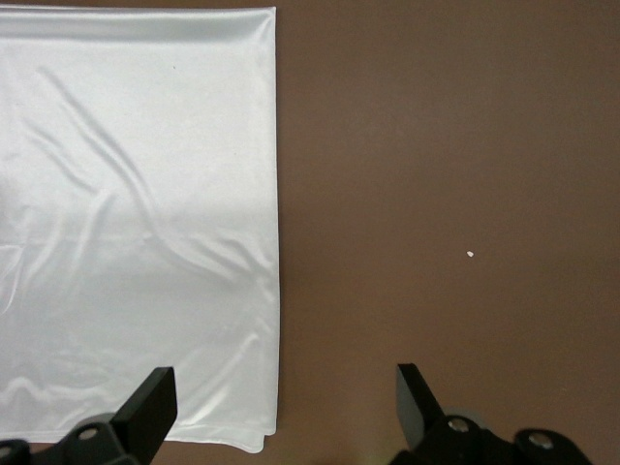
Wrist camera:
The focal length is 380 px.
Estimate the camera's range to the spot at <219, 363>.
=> 634mm.
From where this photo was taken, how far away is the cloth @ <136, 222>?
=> 588mm.
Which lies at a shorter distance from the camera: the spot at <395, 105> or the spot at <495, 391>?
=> The spot at <395, 105>.
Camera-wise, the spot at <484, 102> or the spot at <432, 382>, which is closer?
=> The spot at <484, 102>.
